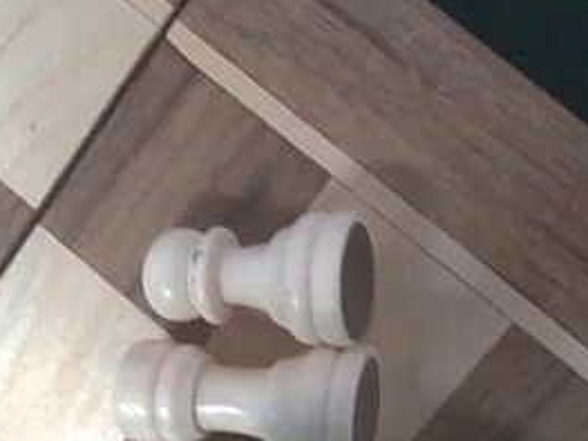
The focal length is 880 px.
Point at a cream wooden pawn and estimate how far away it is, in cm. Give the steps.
Location: (311, 278)
Endpoints: (141, 279), (374, 279)
Size in pixels = 374 − 141 = 233 px
Physical size ≈ 2.9 cm
Distance = focal length × physical size ÷ size in pixels = 880 × 2.9 ÷ 233 = 11.0 cm
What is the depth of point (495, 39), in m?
0.130
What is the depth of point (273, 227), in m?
0.115
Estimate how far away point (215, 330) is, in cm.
11.7
